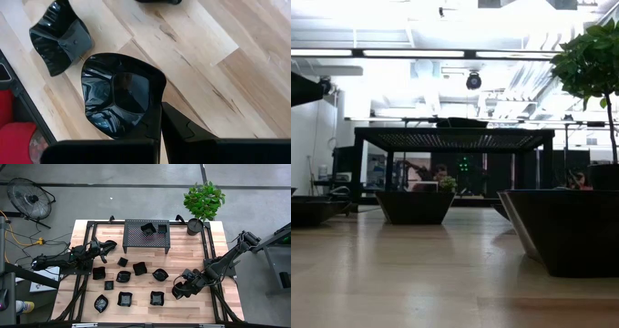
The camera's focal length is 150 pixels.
**Question:** How far is point (199, 30) located from point (131, 60)?
(A) 1.8 centimetres
(B) 6.3 centimetres
(C) 11.8 centimetres
(D) 3.4 centimetres
**Answer:** (C)

**Question:** Guess how far point (131, 60) is from the lens.
(A) 5.3 centimetres
(B) 11.2 centimetres
(C) 23.8 centimetres
(D) 2.5 centimetres
**Answer:** (B)

**Question:** Order point (197, 50) and point (151, 118) by distance to the camera: which is closest?
(A) point (197, 50)
(B) point (151, 118)
**Answer:** (B)

**Question:** How far from the camera would you say point (199, 30) is?
(A) 26.4 centimetres
(B) 18.5 centimetres
**Answer:** (B)

**Question:** Between point (262, 107) and point (11, 50), how much farther out is the latter?
(A) 39.5 centimetres
(B) 21.6 centimetres
(C) 11.8 centimetres
**Answer:** (C)

**Question:** Find the distance between point (261, 59) and the camera.
(A) 6.1 centimetres
(B) 12.0 centimetres
(C) 8.5 centimetres
(D) 16.8 centimetres
**Answer:** (D)

